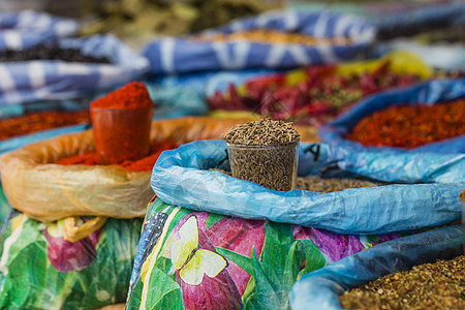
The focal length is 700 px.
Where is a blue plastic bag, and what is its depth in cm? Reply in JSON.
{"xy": [264, 52], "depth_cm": 146.4}
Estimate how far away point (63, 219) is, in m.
0.84
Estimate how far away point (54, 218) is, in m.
0.83
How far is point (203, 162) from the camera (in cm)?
79.2
